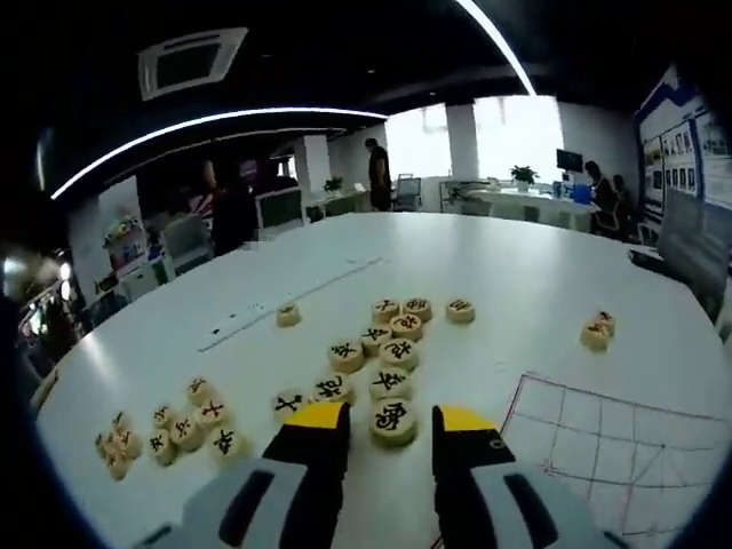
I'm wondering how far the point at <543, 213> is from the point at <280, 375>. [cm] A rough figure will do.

398 centimetres.

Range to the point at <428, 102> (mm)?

3762 millimetres.

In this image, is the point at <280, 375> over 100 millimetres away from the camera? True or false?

True.

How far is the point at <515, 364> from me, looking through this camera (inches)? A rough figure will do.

6 inches.

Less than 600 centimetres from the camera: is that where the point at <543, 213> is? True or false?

True.

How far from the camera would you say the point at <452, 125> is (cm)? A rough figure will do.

380 centimetres.

